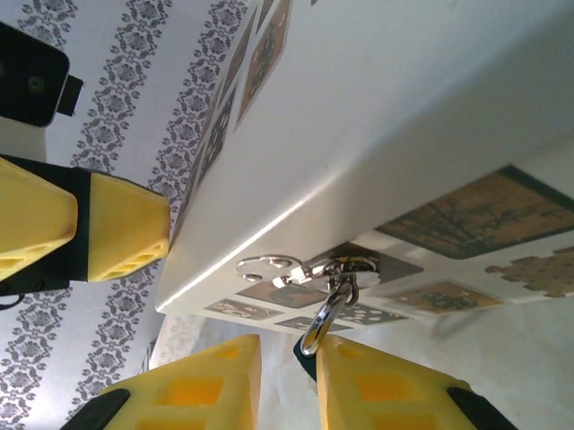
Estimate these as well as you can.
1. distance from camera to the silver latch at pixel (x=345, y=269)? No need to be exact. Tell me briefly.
About 8 centimeters.
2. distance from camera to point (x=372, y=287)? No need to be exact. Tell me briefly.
About 10 centimeters.
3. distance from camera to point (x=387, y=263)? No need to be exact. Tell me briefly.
About 8 centimeters.
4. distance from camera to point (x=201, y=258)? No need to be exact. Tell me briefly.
About 11 centimeters.
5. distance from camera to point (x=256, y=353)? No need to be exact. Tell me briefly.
About 8 centimeters.
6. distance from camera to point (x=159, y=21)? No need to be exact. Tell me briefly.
About 64 centimeters.
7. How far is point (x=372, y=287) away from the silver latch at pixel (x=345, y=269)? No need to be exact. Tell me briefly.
Just about 2 centimeters.
